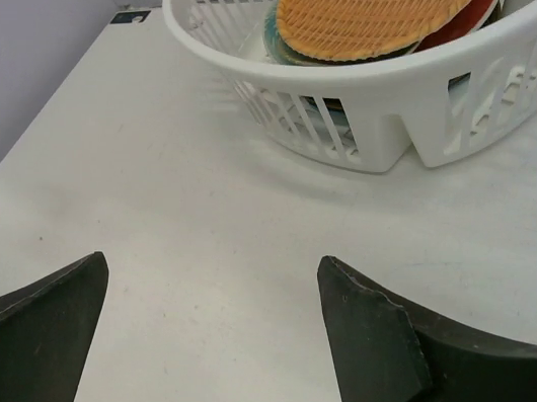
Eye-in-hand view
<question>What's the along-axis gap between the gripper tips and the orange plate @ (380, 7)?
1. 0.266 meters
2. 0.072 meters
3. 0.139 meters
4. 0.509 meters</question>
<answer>1</answer>
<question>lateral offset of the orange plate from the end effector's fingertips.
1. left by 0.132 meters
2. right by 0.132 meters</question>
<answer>2</answer>
